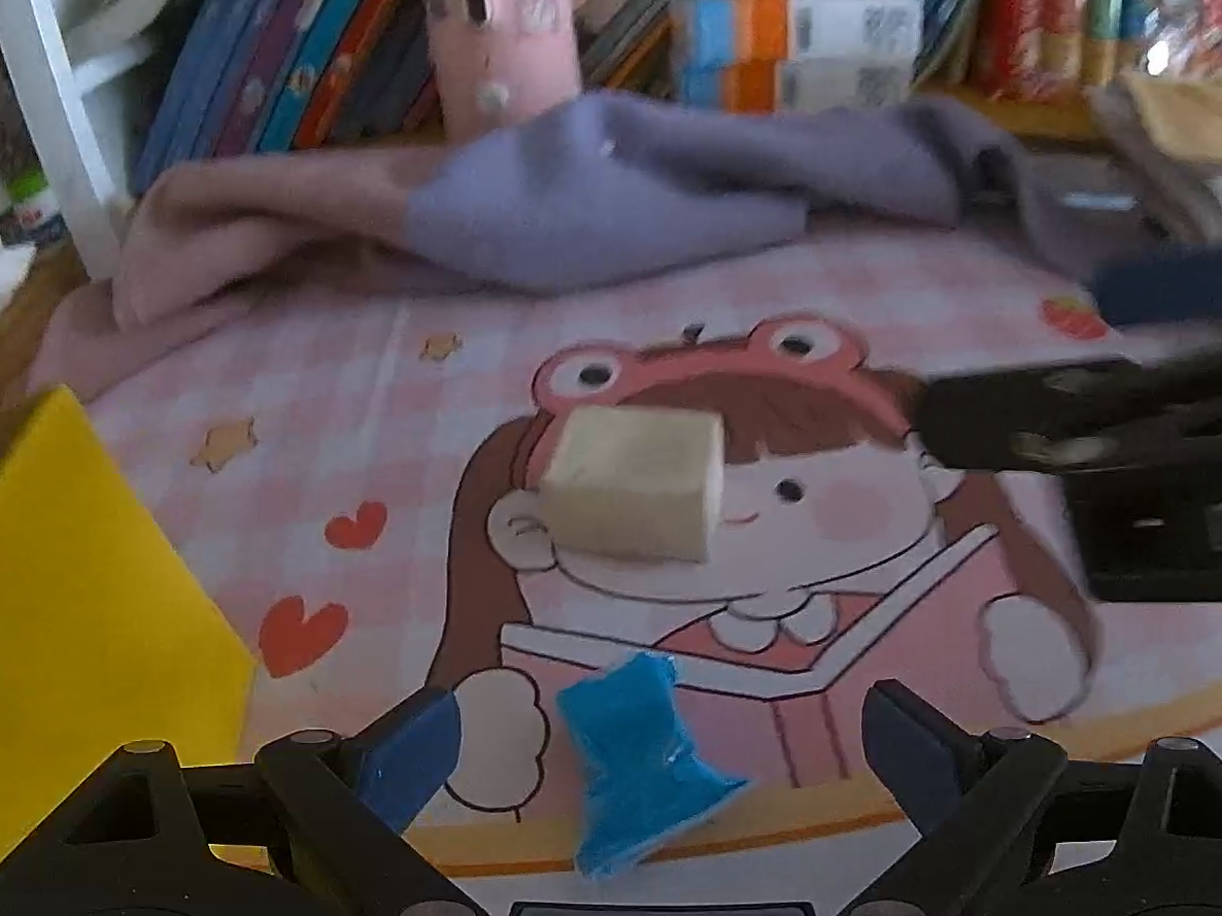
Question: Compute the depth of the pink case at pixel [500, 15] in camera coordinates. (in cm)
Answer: Close to 33.9 cm.

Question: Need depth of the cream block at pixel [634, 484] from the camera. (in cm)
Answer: 23.2 cm or so.

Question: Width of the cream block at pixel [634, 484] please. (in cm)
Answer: I'd say 5.6 cm.

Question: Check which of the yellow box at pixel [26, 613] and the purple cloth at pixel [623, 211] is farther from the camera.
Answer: The purple cloth is further away.

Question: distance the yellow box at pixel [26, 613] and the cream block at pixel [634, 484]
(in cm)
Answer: 17.1 cm or so.

